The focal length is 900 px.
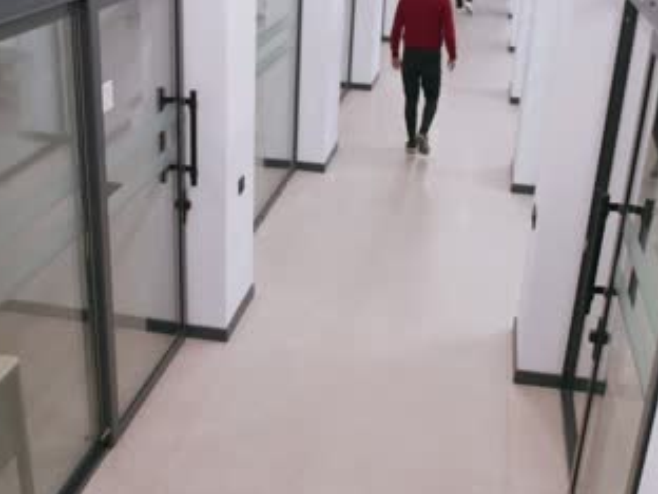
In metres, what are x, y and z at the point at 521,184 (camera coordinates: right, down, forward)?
(1.60, -0.52, 7.44)

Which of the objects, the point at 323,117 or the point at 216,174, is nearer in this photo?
the point at 216,174

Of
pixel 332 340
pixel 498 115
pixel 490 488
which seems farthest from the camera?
pixel 498 115

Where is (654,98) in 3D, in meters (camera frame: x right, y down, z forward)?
(1.29, -0.59, 3.53)

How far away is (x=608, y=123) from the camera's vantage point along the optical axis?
411 centimetres

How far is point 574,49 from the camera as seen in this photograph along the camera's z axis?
4.13 meters

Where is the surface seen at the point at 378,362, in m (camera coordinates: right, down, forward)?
(0.28, 0.63, 5.00)

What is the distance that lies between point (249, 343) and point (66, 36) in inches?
90.1

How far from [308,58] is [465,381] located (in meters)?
3.35

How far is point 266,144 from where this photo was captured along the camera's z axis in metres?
6.90

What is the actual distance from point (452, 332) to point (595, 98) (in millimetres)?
1779

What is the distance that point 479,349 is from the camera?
519 centimetres

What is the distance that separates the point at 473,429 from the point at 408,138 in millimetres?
4562

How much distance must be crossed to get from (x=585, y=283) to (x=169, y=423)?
6.80ft

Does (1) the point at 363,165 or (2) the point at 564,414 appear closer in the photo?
(2) the point at 564,414

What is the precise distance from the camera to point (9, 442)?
3312 mm

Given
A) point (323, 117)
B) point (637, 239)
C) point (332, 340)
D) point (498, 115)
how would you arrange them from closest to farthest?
1. point (637, 239)
2. point (332, 340)
3. point (323, 117)
4. point (498, 115)

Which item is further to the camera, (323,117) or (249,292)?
(323,117)

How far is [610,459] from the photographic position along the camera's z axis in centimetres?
341

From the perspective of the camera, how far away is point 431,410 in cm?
460

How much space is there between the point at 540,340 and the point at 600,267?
71 centimetres

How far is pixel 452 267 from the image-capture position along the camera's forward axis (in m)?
6.18

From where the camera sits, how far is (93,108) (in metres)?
3.47
